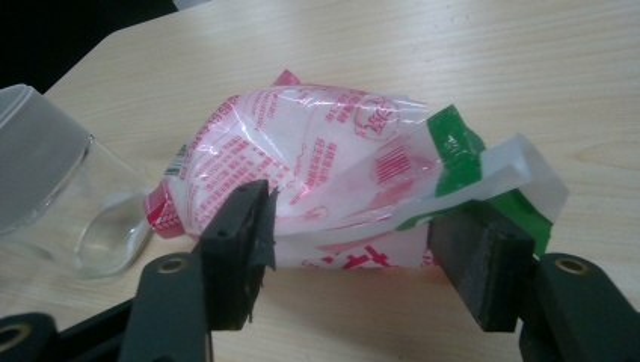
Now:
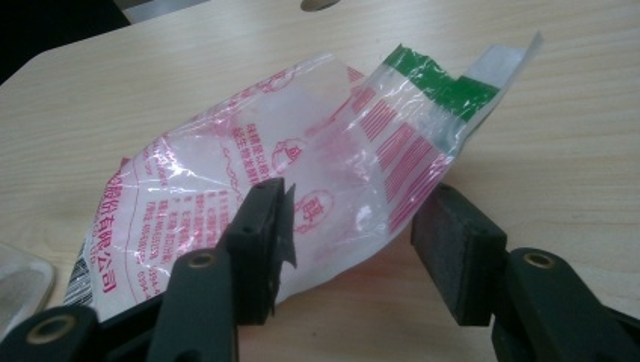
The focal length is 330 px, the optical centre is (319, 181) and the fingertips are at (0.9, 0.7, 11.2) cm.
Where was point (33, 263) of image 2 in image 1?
[146, 189]
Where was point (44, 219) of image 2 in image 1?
[143, 160]
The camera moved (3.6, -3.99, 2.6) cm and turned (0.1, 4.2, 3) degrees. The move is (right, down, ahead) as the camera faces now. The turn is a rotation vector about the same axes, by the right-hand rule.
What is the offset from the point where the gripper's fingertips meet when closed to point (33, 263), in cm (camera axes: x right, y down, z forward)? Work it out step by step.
Match in image 1: (146, 189)
Lens distortion: small
With the camera's turn undone = (146, 189) rotated by (-0.1, -4.2, -3) degrees = (115, 200)
Parallax in x = 115 - 33 = 82 px
Pixels from centre = 115 - 319 = -204 px
Depth = (focal length · move right - pixels from centre · move ahead) / parallax = (330 · 3.6 - (-204) · 2.6) / 82 = (1188 - (-530.4)) / 82 = 1718.4 / 82 = 21.0 cm
Right of the camera ≈ -18.4 cm
Down from the camera ≈ 5.3 cm
From the fingertips = (right, down, depth) - fingertips = (-18.4, 5.3, 21.0) - (0.9, 0.7, 11.2) = (-19.3, 4.6, 9.8) cm
If I closed now, would that point be between the fingertips? no
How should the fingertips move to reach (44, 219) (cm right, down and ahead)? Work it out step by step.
Match in image 1: (143, 160)
Lens distortion: small
With the camera's turn undone = (143, 160) rotated by (-0.1, -4.2, -3) degrees = (110, 170)
Parallax in x = 110 - 44 = 66 px
Pixels from centre = 110 - 319 = -209 px
Depth = (focal length · move right - pixels from centre · move ahead) / parallax = (330 · 3.6 - (-209) · 2.6) / 66 = (1188 - (-543.4)) / 66 = 1731.4 / 66 = 26.2 cm
Right of the camera ≈ -22.1 cm
Down from the camera ≈ 3.1 cm
From the fingertips = (right, down, depth) - fingertips = (-22.1, 3.1, 26.2) - (0.9, 0.7, 11.2) = (-23.0, 2.4, 15.0) cm
If I closed now, would that point be between the fingertips? no
